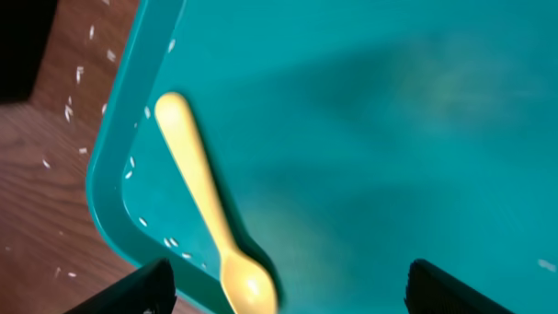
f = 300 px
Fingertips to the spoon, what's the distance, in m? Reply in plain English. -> Around 0.105 m to the spoon.
